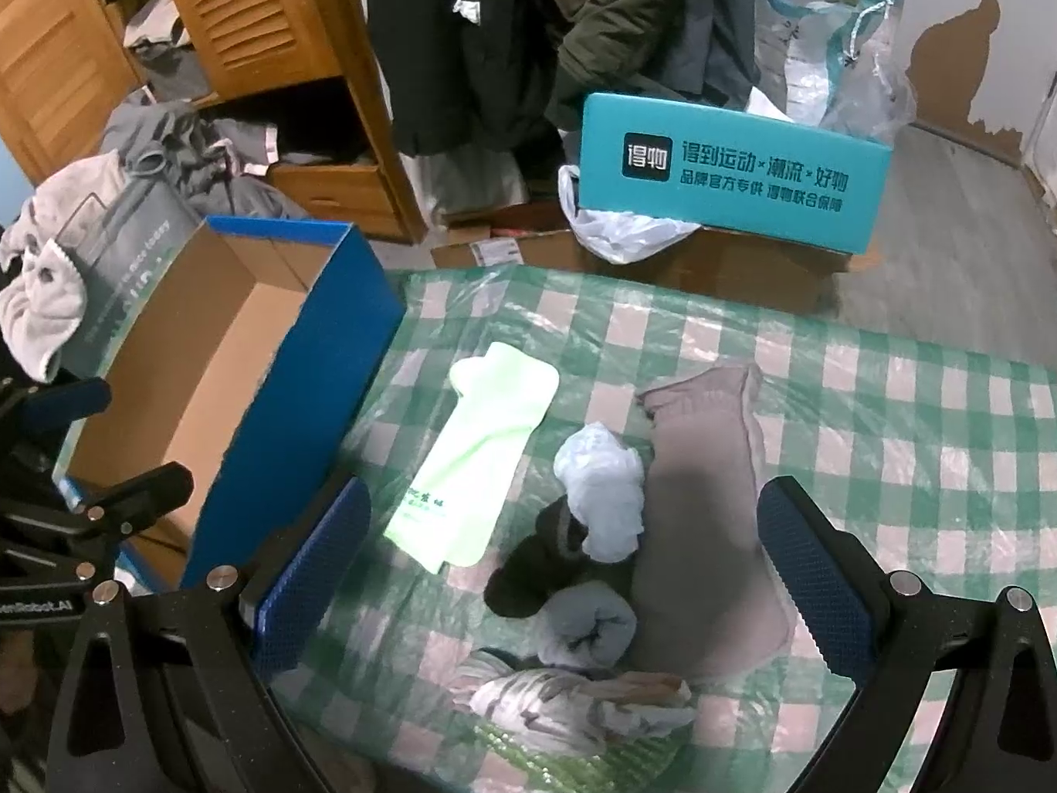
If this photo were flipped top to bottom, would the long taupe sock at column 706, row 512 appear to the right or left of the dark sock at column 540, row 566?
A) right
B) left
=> A
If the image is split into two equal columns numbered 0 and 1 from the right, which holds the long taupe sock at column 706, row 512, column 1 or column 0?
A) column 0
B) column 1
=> A
